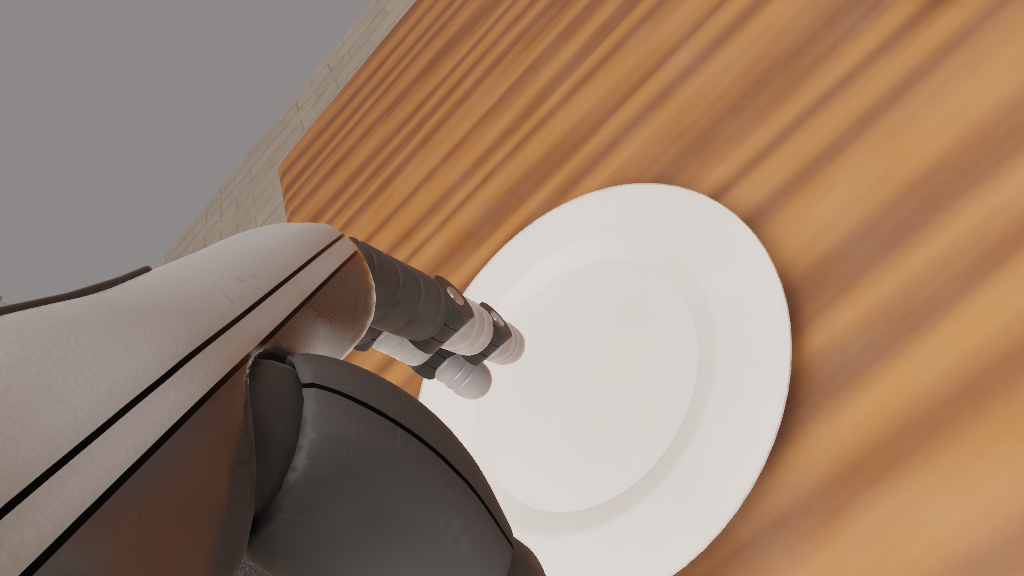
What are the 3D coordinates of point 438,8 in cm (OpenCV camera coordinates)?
(-10.2, -38.6, 88.5)

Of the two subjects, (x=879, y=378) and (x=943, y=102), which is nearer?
(x=879, y=378)

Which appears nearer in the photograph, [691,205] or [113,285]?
[113,285]

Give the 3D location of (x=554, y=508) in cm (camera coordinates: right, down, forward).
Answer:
(2.5, 13.0, 37.7)

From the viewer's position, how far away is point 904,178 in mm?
336

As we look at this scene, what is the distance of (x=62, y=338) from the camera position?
2.53 inches

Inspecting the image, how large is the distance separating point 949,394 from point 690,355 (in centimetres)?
12.4

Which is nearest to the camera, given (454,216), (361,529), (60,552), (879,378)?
(60,552)

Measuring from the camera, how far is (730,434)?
31.9 centimetres

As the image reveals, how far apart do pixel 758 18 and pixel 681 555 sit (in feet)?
1.217

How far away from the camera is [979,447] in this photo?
0.262m

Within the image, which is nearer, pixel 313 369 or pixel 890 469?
pixel 313 369

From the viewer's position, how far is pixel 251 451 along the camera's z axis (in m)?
0.074

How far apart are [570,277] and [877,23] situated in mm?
248

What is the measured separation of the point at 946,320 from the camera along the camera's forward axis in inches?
11.49

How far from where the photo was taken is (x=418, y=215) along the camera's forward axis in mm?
655

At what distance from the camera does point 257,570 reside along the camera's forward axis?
77.4cm

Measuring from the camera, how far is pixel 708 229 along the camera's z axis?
38.7 centimetres

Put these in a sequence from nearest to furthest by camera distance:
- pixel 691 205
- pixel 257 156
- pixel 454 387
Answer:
pixel 454 387
pixel 691 205
pixel 257 156

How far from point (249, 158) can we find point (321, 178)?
11.042 feet

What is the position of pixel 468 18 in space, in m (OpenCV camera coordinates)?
(-0.054, -0.337, 0.802)

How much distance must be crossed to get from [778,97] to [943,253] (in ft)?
0.517

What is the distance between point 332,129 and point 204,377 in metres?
0.930
